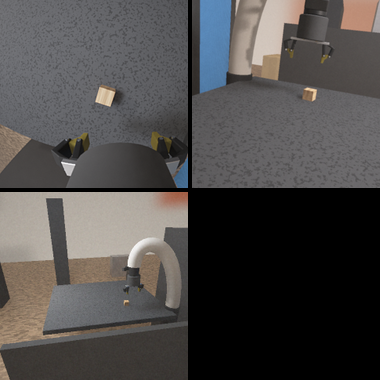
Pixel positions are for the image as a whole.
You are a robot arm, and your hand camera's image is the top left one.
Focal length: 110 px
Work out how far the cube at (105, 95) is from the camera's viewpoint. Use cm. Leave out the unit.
19.9
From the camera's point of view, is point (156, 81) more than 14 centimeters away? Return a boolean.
true
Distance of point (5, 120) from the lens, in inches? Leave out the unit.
12.3
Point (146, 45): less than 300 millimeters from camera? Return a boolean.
true
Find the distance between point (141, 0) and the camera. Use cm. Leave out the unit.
16.6
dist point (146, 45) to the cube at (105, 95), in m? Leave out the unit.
0.125
